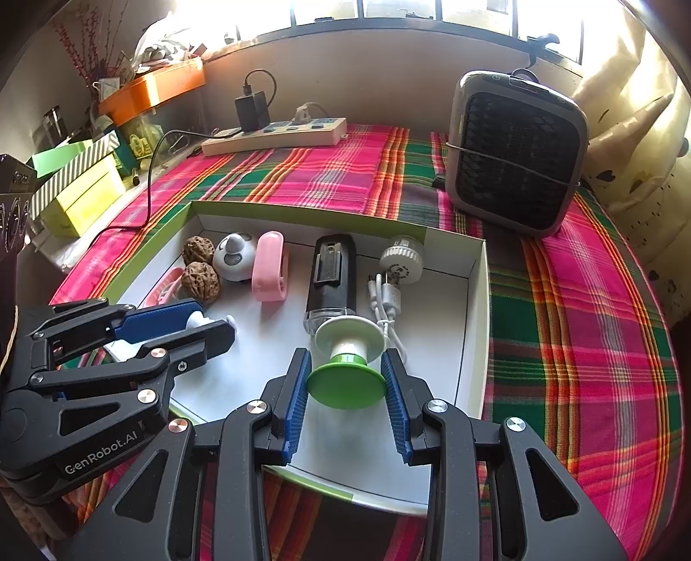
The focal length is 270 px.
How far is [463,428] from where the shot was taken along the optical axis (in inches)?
2.59

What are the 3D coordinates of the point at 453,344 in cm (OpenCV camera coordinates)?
(6.2, 3.0, 13.9)

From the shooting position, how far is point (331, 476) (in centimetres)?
10.2

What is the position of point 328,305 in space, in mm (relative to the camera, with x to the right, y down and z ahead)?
(-8, 8, 138)

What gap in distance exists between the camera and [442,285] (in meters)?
0.17

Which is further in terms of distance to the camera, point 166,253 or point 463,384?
point 166,253

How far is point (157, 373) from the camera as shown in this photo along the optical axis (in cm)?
8.3

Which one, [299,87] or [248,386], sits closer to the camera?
[248,386]

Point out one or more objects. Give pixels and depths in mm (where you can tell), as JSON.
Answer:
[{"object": "spool", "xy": [348, 366], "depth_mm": 97}, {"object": "black box", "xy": [331, 276], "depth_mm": 148}, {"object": "plaid cloth", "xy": [583, 324]}, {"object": "white bulb", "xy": [402, 259], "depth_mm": 150}, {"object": "power strip", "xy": [276, 133], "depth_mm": 345}, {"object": "grey fan", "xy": [518, 150], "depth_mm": 147}]

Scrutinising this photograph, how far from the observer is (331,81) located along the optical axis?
0.39 meters

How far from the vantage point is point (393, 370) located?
0.10 metres

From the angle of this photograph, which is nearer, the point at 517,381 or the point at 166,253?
the point at 517,381

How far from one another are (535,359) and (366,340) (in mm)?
109

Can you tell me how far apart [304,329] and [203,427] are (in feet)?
0.30

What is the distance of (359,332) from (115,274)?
27.2cm

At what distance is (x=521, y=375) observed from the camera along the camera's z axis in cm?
12.3

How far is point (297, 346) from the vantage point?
0.15 m

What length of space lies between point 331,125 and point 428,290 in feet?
1.01
